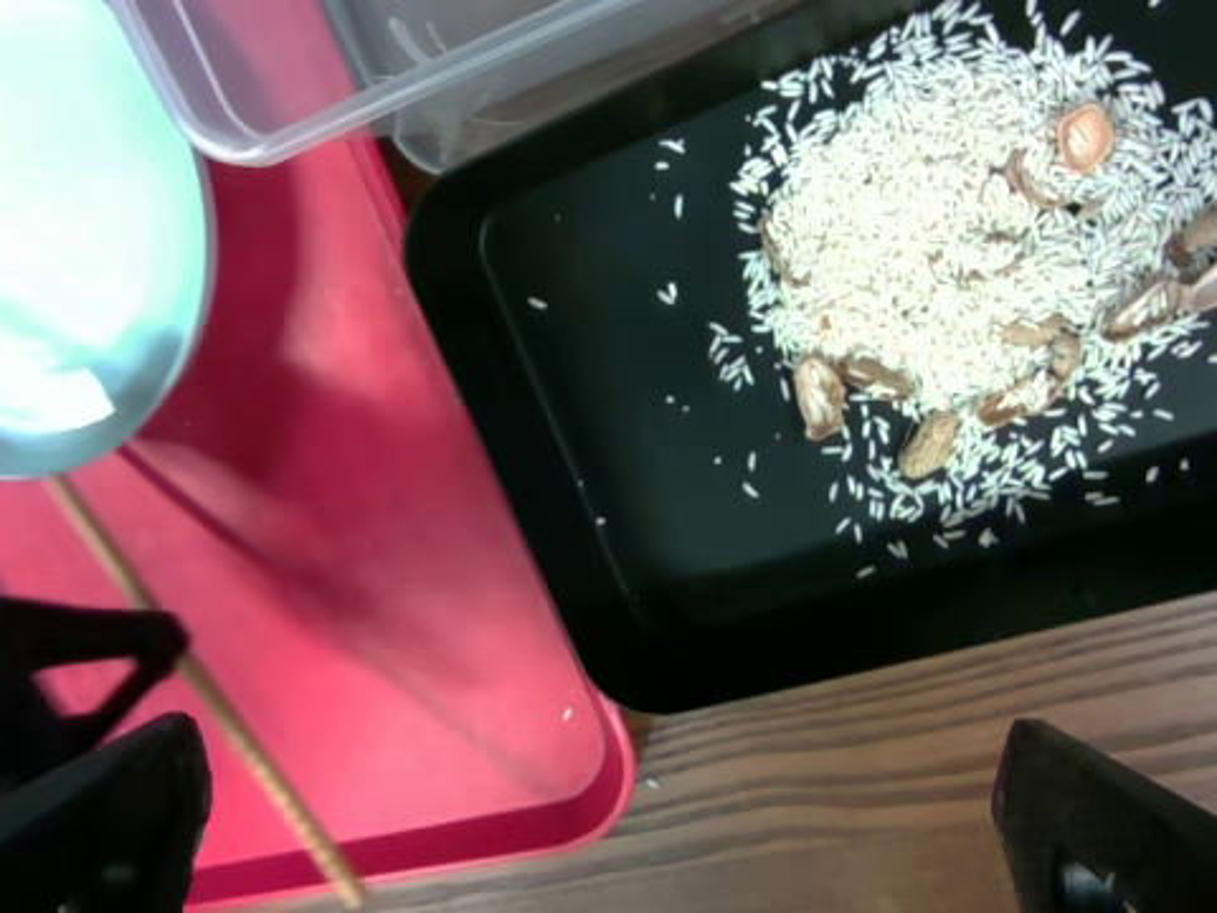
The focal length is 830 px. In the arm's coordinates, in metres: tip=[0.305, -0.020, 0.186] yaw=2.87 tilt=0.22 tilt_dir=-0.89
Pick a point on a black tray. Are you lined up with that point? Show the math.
Black tray: at (718, 607)
Where the gripper would land: (707, 392)
Error right in the image ≈ 0.007 m
Error up in the image ≈ -0.080 m
Image right, in the arm's axes = (cos(yaw), sin(yaw)) = (cos(2.87), sin(2.87)) = (-0.963, 0.268)
Image up, in the arm's axes = (-sin(yaw), cos(yaw)) = (-0.268, -0.963)
Move = error right × image right + error up × image up = 0.007 × (-0.963, 0.268) + (-0.080) × (-0.268, -0.963) = (0.015, 0.079) m
Target = tip + move = (0.305, -0.020) + (0.015, 0.079) = (0.320, 0.059) m
Distance to move = √(0.015² + 0.079²) = 0.080 m
Lined up (within 0.02 m)? 0.080 ≥ 0.02, so no
